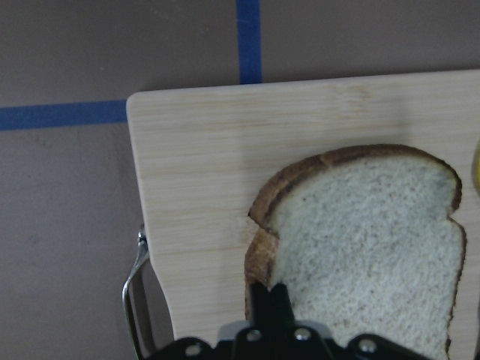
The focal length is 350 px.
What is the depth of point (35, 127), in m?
0.154
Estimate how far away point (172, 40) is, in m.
0.147
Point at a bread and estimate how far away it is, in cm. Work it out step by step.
Pixel: (364, 244)
Edges: (259, 229), (463, 258)
Size in pixels = sqrt((463 - 259)^2 + (258 - 229)^2) = 206 px
Actual size: about 10.0 cm
Depth = focal length * actual size / size in pixels = 350 * 10.0 / 206 = 17.0 cm
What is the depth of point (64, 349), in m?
0.196
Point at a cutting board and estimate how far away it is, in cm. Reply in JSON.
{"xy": [208, 144], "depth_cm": 15.1}
